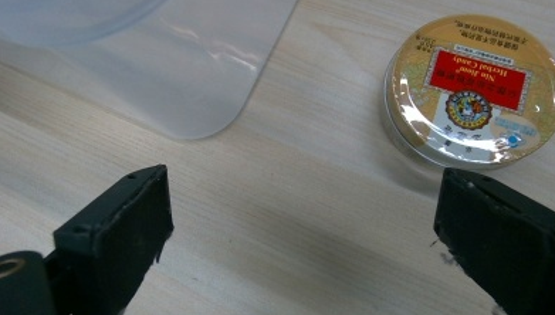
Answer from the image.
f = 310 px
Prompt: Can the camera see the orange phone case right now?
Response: nope

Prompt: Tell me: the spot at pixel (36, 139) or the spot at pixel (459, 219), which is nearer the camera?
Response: the spot at pixel (459, 219)

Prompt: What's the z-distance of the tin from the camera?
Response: 5.2 inches

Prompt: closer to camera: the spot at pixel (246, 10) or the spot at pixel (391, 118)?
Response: the spot at pixel (391, 118)

